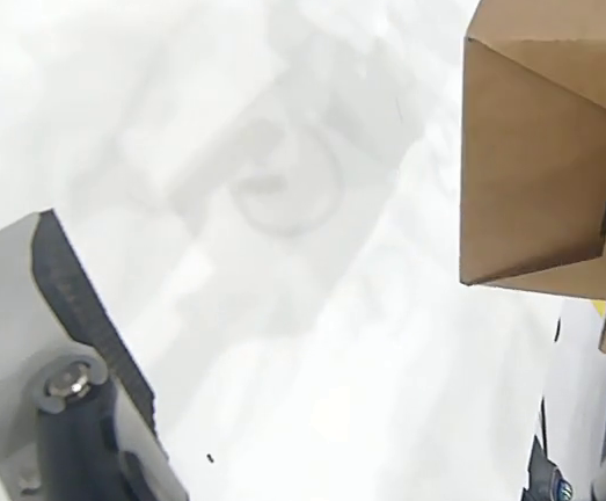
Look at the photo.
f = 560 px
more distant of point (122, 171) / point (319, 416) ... Point (319, 416).
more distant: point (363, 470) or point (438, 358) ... Point (438, 358).
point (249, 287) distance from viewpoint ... 29 cm.
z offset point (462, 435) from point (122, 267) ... 16 cm.
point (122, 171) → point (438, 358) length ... 25 cm.
